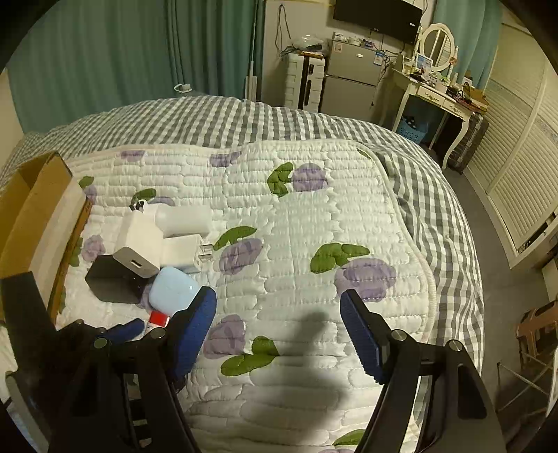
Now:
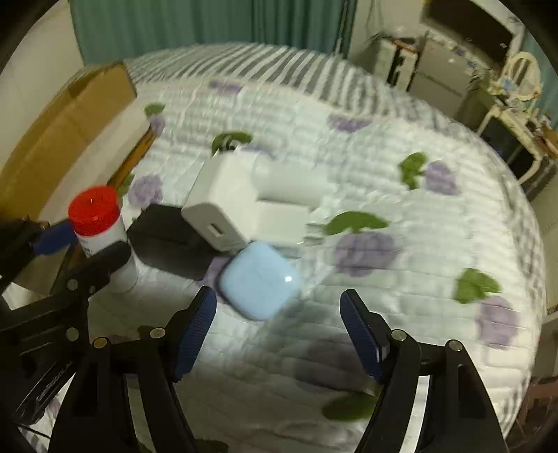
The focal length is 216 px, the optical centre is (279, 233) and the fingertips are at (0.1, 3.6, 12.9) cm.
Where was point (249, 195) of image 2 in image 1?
[156, 236]
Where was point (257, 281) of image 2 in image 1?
[169, 293]
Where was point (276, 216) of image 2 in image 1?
[177, 246]
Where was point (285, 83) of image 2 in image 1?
[176, 139]
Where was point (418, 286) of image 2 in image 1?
[278, 269]
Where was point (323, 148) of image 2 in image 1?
[208, 185]
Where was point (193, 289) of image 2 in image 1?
[136, 311]
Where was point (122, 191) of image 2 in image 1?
[77, 251]
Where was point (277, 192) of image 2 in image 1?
[175, 229]
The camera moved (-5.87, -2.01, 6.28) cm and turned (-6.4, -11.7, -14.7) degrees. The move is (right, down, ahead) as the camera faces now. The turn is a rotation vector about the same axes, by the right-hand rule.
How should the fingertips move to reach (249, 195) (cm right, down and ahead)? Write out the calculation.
Same point in image 1: (156, 236)
Lens distortion: too large to triangulate
Depth ≈ 15.7 cm
Right of the camera = (x − centre x) × depth / focal length = (249 − 279) × 15.7 / 216 = -2.2 cm
Down from the camera = (y − centre y) × depth / focal length = (195 − 233) × 15.7 / 216 = -2.8 cm
From the fingertips = (right, down, depth) − fingertips = (-2.2, -2.8, 15.7) − (0.1, 3.6, 12.9) = (-2.3, -6.4, 2.8) cm
Between the fingers? no
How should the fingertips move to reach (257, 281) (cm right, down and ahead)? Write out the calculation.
Same point in image 1: (169, 293)
Lens distortion: too large to triangulate
Depth ≈ 14.1 cm
Right of the camera = (x − centre x) × depth / focal length = (257 − 279) × 14.1 / 216 = -1.4 cm
Down from the camera = (y − centre y) × depth / focal length = (281 − 233) × 14.1 / 216 = 3.1 cm
From the fingertips = (right, down, depth) − fingertips = (-1.4, 3.1, 14.1) − (0.1, 3.6, 12.9) = (-1.5, -0.5, 1.2) cm
Between the fingers? maybe
